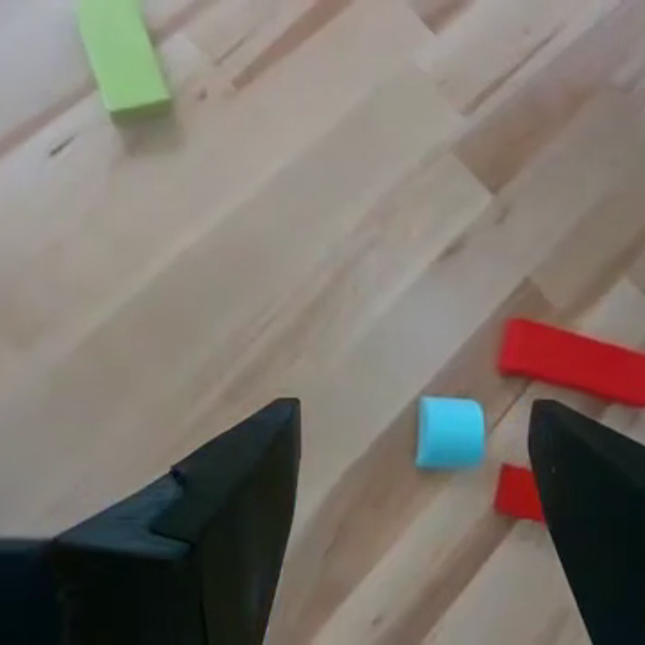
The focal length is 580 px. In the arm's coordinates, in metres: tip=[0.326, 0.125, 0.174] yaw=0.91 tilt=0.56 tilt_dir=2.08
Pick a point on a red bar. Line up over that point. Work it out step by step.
Red bar: at (518, 498)
Going straight down, the gripper lands at: (305, 426)
Error right in the image ≈ 0.109 m
Error up in the image ≈ -0.037 m
Image right, in the arm's axes = (cos(yaw), sin(yaw)) = (cos(0.91), sin(0.91)) = (0.614, 0.790)
Image up, in the arm's axes = (-sin(yaw), cos(yaw)) = (-0.790, 0.614)
Move = error right × image right + error up × image up = 0.109 × (0.614, 0.790) + (-0.037) × (-0.790, 0.614) = (0.096, 0.063) m
Target = tip + move = (0.326, 0.125) + (0.096, 0.063) = (0.422, 0.188) m
Length of the move = √(0.096² + 0.063²) = 0.115 m
Lined up before moving (within 0.02 m)? 0.115 ≥ 0.02, so no
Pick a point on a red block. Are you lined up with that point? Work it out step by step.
Red block: at (550, 355)
Going straight down, the gripper lands at: (305, 426)
Error right in the image ≈ 0.130 m
Error up in the image ≈ 0.036 m
Image right, in the arm's axes = (cos(yaw), sin(yaw)) = (cos(0.91), sin(0.91)) = (0.614, 0.790)
Image up, in the arm's axes = (-sin(yaw), cos(yaw)) = (-0.790, 0.614)
Move = error right × image right + error up × image up = 0.130 × (0.614, 0.790) + 0.036 × (-0.790, 0.614) = (0.051, 0.125) m
Target = tip + move = (0.326, 0.125) + (0.051, 0.125) = (0.377, 0.250) m
Length of the move = √(0.051² + 0.125²) = 0.135 m
Lined up (within 0.02 m)? 0.135 ≥ 0.02, so no
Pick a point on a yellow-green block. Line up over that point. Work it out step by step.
Yellow-green block: at (111, 25)
Going straight down, the gripper lands at: (305, 426)
Error right in the image ≈ -0.099 m
Error up in the image ≈ 0.191 m
Image right, in the arm's axes = (cos(yaw), sin(yaw)) = (cos(0.91), sin(0.91)) = (0.614, 0.790)
Image up, in the arm's axes = (-sin(yaw), cos(yaw)) = (-0.790, 0.614)
Move = error right × image right + error up × image up = -0.099 × (0.614, 0.790) + 0.191 × (-0.790, 0.614) = (-0.212, 0.039) m
Target = tip + move = (0.326, 0.125) + (-0.212, 0.039) = (0.114, 0.164) m
Length of the move = √((-0.212)² + 0.039²) = 0.216 m
Lined up before moving (within 0.02 m)? 0.216 ≥ 0.02, so no
